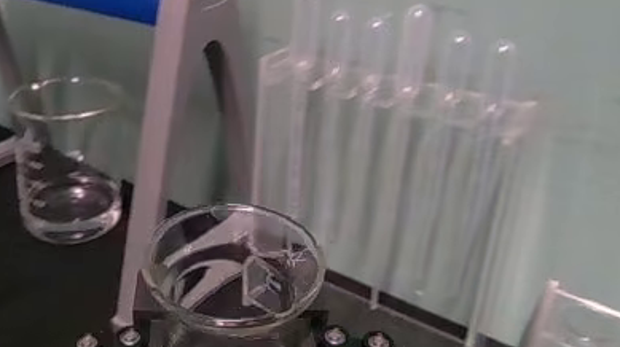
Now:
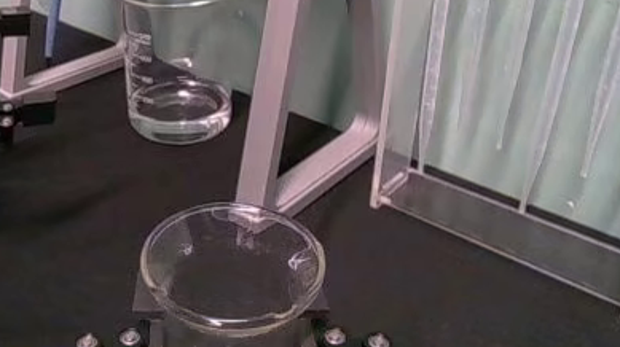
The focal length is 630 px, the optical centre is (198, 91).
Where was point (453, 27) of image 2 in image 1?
[313, 137]
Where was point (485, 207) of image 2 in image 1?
[345, 300]
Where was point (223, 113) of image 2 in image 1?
[114, 209]
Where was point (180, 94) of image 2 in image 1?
[73, 191]
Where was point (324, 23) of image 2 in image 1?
[205, 125]
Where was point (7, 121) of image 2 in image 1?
out of view
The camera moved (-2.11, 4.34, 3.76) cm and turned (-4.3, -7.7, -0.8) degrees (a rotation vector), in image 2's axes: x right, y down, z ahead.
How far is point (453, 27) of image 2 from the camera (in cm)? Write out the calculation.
Match in image 1: (313, 137)
Lens distortion: small
With the camera's turn undone = (313, 137) rotated by (4.3, 7.7, 0.8) degrees = (402, 93)
Disparity in y = 93 - 27 = 66 px
Pixels from centre = 93 - 91 = 2 px
Depth = (focal length * move down - pixels from centre * move ahead) / disparity = (630 * 4.34 - 2 * 3.76) / 66 = (2734.2 - 7.52) / 66 = 2726.68 / 66 = 41.3 cm
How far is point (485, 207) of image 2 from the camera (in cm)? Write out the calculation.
Match in image 1: (345, 300)
Lens distortion: small
With the camera's turn undone = (345, 300) rotated by (4.3, 7.7, 0.8) degrees = (431, 259)
Disparity in x = 431 - 485 = -54 px
Pixels from centre = 431 - 198 = 233 px
Depth = (focal length * move right - pixels from centre * move ahead) / disparity = (630 * (-2.11) - 233 * 3.76) / (-54) = (-1329.3 - 876.08) / (-54) = -2205.38 / (-54) = 40.8 cm
